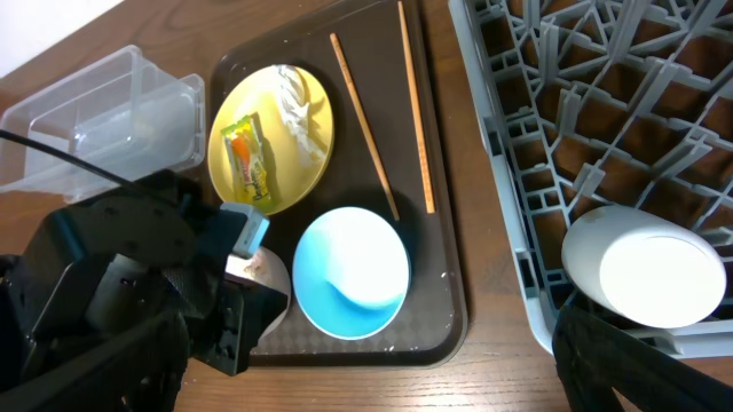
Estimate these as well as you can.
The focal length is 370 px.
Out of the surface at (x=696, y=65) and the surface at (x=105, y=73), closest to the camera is the surface at (x=696, y=65).
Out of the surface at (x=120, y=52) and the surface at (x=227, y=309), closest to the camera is the surface at (x=227, y=309).
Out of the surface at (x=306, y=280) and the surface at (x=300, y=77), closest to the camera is the surface at (x=306, y=280).
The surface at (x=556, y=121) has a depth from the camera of 31.9 cm.
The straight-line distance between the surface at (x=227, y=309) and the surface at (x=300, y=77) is 27.1 cm.
